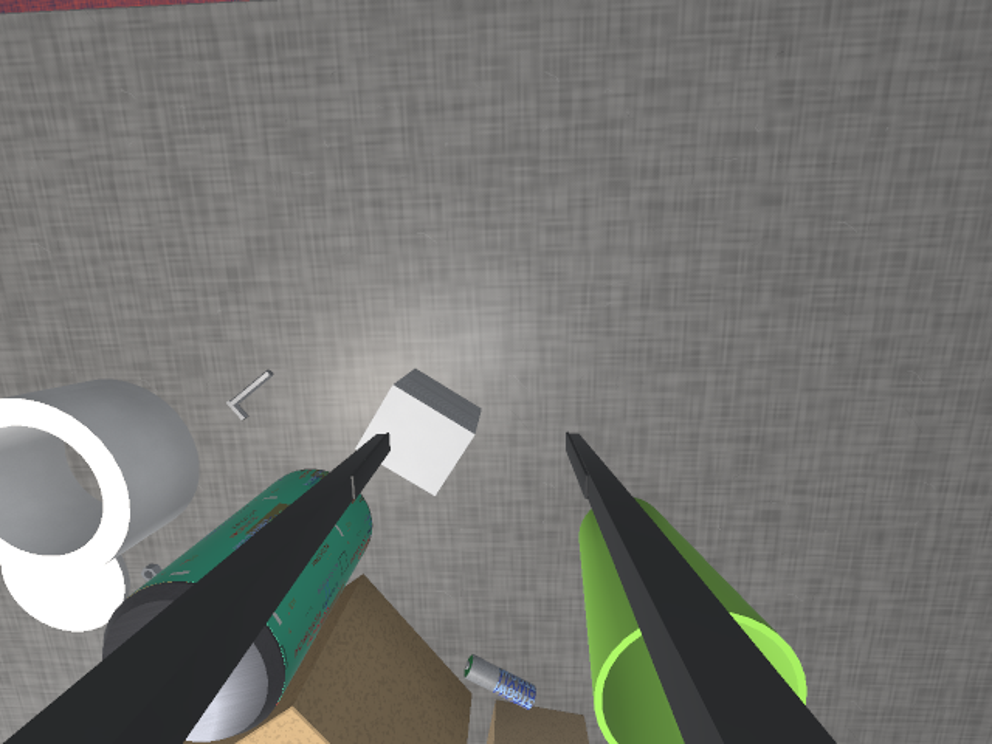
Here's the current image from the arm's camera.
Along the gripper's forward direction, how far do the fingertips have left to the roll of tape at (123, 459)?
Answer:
I'd say 5.4 centimeters.
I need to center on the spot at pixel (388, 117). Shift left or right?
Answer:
Confirmed: left.
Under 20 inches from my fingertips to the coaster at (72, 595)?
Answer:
yes
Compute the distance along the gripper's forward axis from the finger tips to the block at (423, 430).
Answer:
The block at (423, 430): 4.9 centimeters.
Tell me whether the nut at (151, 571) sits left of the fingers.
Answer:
yes
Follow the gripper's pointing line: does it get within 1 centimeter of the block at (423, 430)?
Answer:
no
